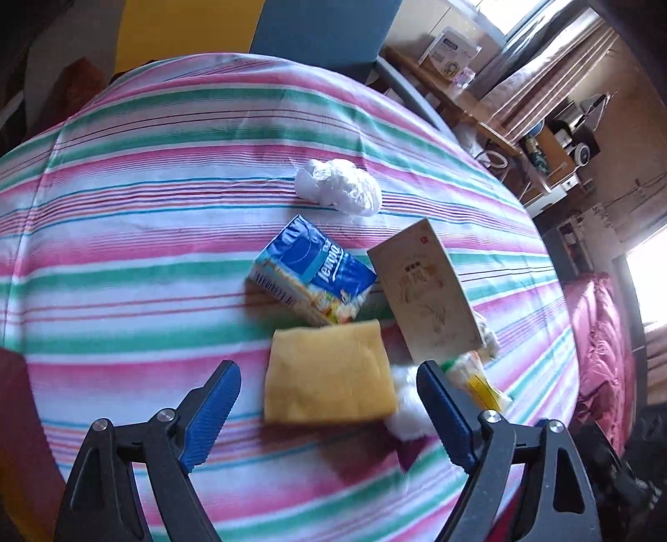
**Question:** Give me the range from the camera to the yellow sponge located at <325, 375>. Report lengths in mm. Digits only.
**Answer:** 136

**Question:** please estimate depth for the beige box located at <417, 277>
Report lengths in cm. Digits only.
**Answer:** 16.7

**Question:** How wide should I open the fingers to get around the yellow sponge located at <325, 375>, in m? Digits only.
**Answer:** 0.071

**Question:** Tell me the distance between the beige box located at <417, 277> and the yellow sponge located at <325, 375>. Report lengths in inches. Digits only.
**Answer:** 3.5

